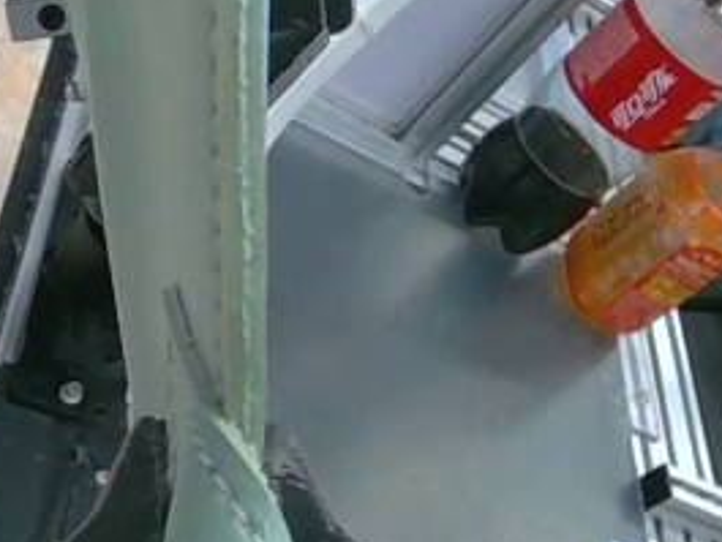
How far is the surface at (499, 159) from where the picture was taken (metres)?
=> The depth is 0.971 metres.
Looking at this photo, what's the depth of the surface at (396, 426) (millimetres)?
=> Depth: 814 millimetres.
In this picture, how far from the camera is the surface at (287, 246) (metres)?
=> 0.858 metres.
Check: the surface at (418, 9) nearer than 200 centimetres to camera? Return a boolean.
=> true
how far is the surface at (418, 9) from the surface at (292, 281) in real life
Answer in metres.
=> Roughly 0.247 metres in a straight line.
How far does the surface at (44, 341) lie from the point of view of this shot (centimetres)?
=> About 66.9 centimetres from the camera.
